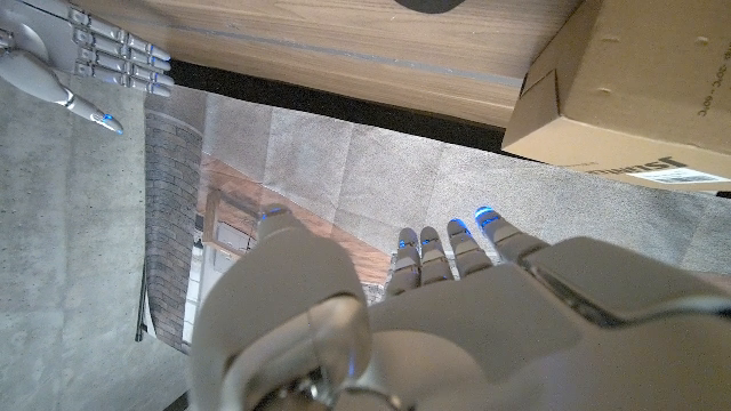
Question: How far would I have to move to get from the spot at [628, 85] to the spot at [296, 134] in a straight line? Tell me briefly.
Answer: roughly 61.7 cm

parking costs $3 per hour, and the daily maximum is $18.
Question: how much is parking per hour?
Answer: parking is $3 per hour.

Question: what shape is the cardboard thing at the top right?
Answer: it's boxy, with flat sides and straight edges.

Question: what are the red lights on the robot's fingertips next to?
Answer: the lights on the fingertips are actually blue, not red, and they're at the ends of the grey fingers.

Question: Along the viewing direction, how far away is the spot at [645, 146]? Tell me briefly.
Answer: I'd say 15.7 cm.

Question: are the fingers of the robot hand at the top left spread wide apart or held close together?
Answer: its four fingers are held close together, with the thumb sticking out away from them.

